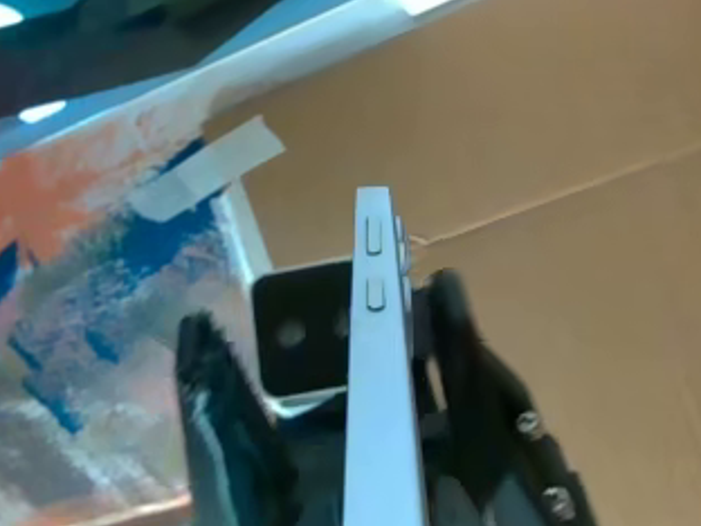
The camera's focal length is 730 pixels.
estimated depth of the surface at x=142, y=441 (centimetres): 81.0
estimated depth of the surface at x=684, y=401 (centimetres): 68.1
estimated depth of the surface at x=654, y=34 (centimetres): 67.3
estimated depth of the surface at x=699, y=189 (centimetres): 66.8
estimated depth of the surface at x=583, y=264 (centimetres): 70.2
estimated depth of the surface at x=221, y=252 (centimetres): 79.5
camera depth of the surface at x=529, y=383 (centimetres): 72.0
